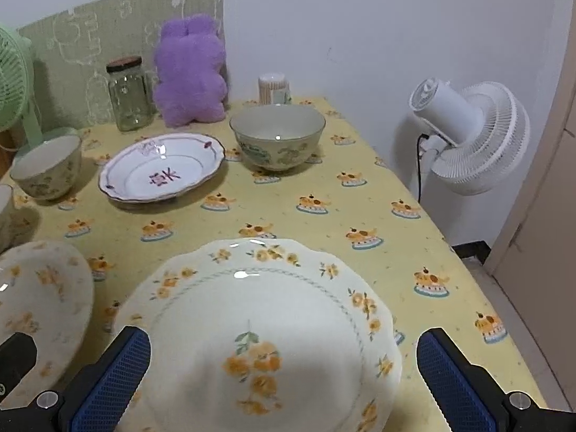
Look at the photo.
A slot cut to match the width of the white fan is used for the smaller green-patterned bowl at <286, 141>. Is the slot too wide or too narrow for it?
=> Too wide.
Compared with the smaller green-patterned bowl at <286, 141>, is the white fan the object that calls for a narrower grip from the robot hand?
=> No.
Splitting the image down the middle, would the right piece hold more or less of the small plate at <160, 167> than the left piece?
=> Less.
